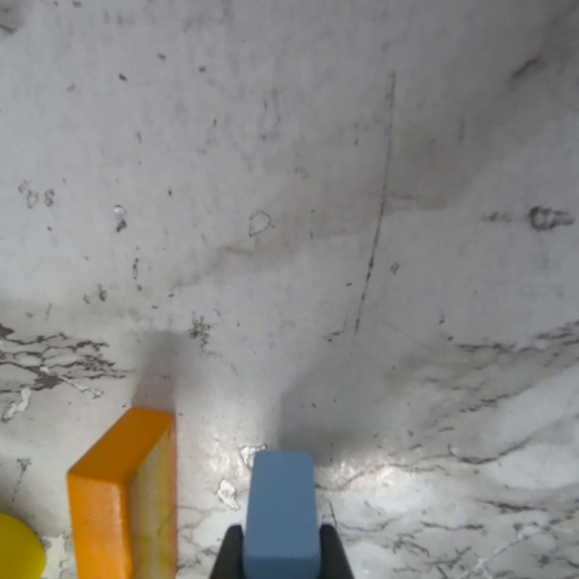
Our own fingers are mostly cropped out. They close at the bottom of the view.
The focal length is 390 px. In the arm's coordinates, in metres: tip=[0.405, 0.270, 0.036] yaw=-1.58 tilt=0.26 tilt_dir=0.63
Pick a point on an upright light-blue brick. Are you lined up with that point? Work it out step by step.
Upright light-blue brick: at (282, 499)
Spot straight below the gripper: (282, 550)
Error right in the picture: about 0.001 m
Error up in the picture: about 0.018 m
Picture right, in the arm's axes = (cos(yaw), sin(yaw)) = (cos(-1.58), sin(-1.58)) = (-0.009, -1.000)
Picture up, in the arm's axes = (-sin(yaw), cos(yaw)) = (1.000, -0.009)
Move = error right * picture right + error up * picture up = 0.001 * (-0.009, -1.000) + 0.018 * (1.000, -0.009) = (0.018, -0.001) m
Target = tip + move = (0.405, 0.270) + (0.018, -0.001) = (0.423, 0.269) m
Distance to move = sqrt(0.018^2 + (-0.001)^2) = 0.018 m
Lined up (within 0.02 m)? 0.018 < 0.02, so yes
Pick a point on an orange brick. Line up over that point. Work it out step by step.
Orange brick: at (123, 535)
Spot straight below the gripper: (282, 550)
Error right in the picture: about -0.036 m
Error up in the picture: about 0.006 m
Picture right, in the arm's axes = (cos(yaw), sin(yaw)) = (cos(-1.58), sin(-1.58)) = (-0.009, -1.000)
Picture up, in the arm's axes = (-sin(yaw), cos(yaw)) = (1.000, -0.009)
Move = error right * picture right + error up * picture up = -0.036 * (-0.009, -1.000) + 0.006 * (1.000, -0.009) = (0.006, 0.036) m
Target = tip + move = (0.405, 0.270) + (0.006, 0.036) = (0.411, 0.306) m
Distance to move = sqrt(0.006^2 + 0.036^2) = 0.036 m
Already lined up (within 0.02 m)? 0.036 >= 0.02, so no
